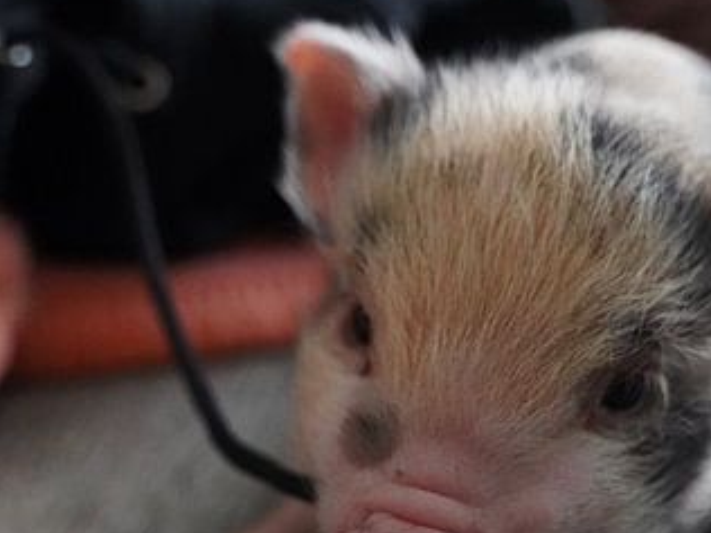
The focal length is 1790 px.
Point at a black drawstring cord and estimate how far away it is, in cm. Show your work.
Position in the image: (160, 279)
Opposite edges: (66, 37), (291, 495)
Span in pixels = sqrt((291 - 66)^2 + (495 - 37)^2) = 510 px
Actual span ≈ 11.3 cm
Depth = focal length * actual span / span in pixels = 1790 * 11.3 / 510 = 39.7 cm
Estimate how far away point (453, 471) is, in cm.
31.0
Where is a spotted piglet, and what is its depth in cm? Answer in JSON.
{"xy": [572, 347], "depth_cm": 31.7}
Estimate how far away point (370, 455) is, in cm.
31.8
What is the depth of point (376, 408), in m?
0.320
